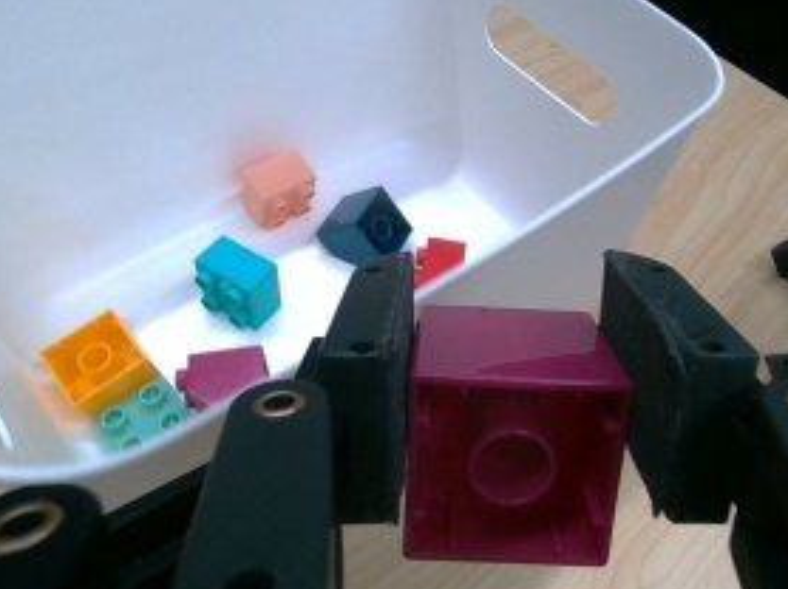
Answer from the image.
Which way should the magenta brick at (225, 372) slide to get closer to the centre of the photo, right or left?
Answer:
Right.
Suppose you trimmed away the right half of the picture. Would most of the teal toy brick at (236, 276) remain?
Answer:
Yes.
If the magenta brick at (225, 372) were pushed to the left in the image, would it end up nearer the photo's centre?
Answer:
No.
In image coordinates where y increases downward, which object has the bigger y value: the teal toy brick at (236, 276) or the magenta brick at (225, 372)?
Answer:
The magenta brick.
